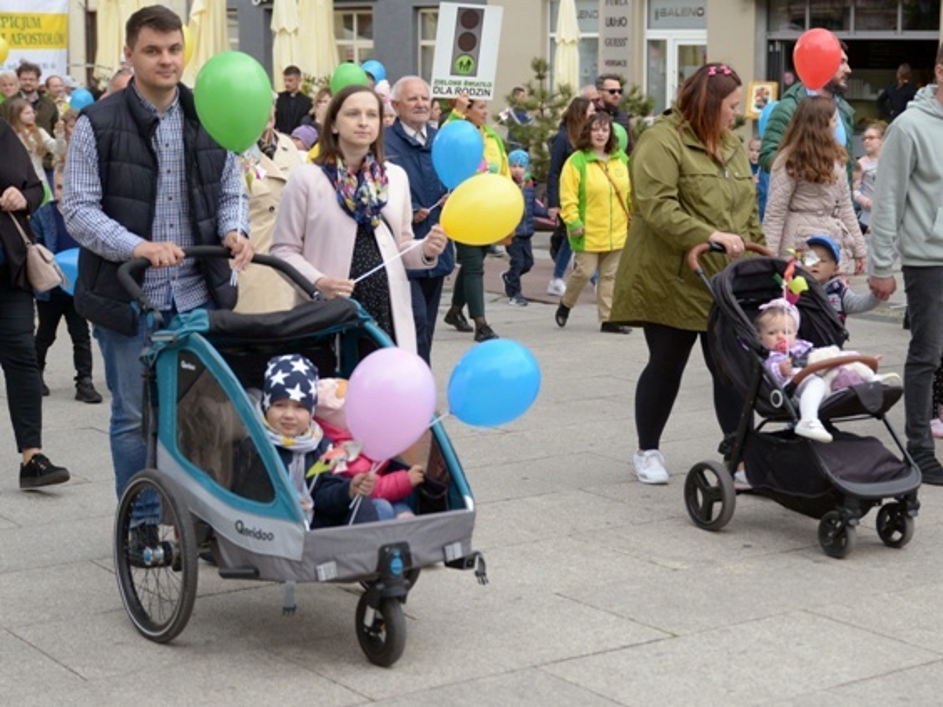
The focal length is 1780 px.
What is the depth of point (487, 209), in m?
6.984
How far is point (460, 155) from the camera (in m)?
8.266
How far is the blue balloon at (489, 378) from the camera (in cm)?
556.6
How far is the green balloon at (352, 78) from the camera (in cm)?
1186.7
